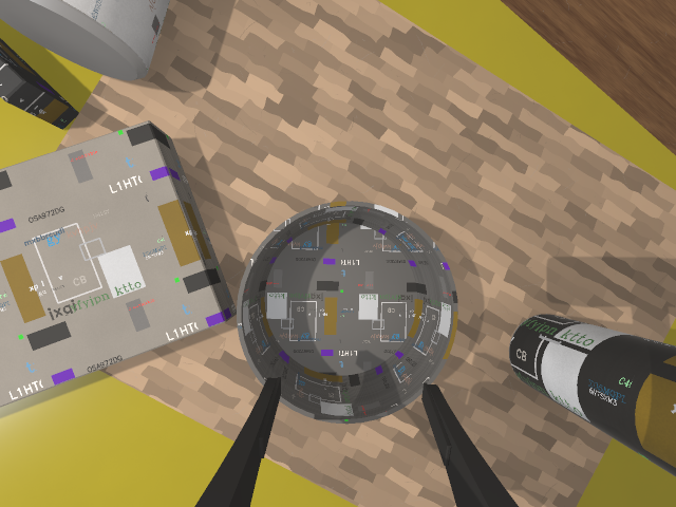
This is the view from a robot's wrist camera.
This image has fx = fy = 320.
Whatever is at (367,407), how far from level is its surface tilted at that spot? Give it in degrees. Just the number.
89

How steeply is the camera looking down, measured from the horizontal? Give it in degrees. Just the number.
86

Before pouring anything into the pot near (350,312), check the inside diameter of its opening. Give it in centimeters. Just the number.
11.1

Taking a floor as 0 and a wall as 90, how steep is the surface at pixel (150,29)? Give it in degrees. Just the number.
84

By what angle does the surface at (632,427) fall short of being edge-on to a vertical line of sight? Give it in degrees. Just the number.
0

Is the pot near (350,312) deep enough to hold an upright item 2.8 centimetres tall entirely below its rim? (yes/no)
Yes

